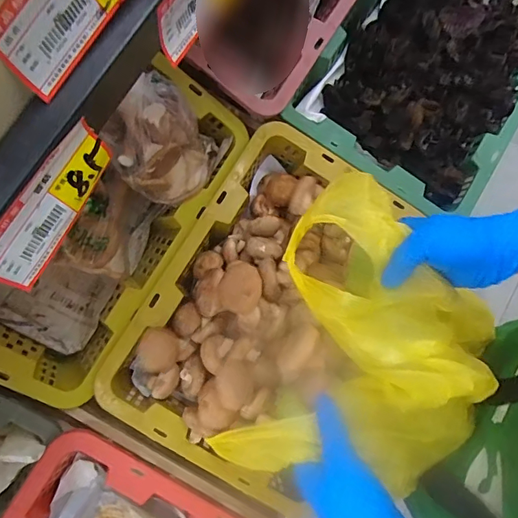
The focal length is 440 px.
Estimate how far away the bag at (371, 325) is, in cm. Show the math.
Edge pixels: (369, 175), (248, 469)
Physical size ~ 30.2 cm
Apparent size = sqrt((369 - 248)**2 + (469 - 175)**2) = 318 px
Distance = focal length * physical size / apparent size = 440 * 30.2 / 318 = 41.8 cm
